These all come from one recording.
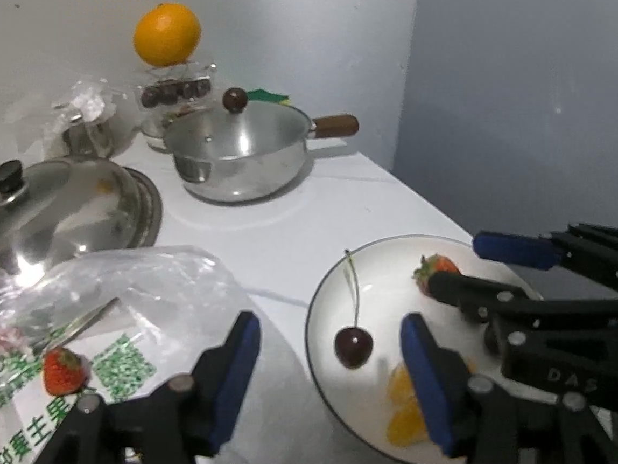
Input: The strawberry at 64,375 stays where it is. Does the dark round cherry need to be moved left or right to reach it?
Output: left
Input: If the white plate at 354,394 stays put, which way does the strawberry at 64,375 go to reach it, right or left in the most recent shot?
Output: right
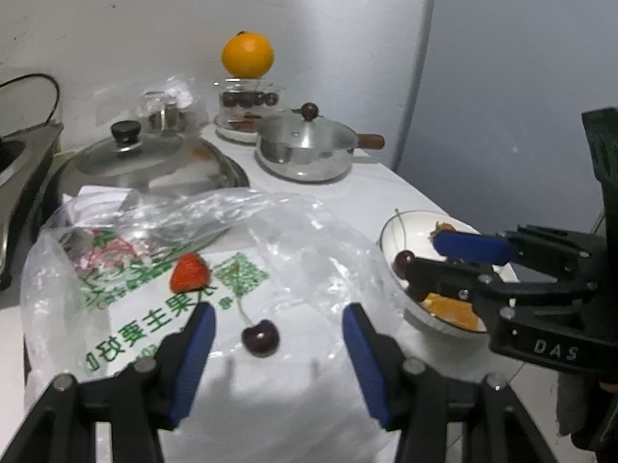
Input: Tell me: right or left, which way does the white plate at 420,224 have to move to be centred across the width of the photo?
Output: left
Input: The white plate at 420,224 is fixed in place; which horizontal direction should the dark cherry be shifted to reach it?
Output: right
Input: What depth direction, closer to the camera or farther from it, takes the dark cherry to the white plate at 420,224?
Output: farther
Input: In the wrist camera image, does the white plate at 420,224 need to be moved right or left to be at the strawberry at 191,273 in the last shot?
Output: left
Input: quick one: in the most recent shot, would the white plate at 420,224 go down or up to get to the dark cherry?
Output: down
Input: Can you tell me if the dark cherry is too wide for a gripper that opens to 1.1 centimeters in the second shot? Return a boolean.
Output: true
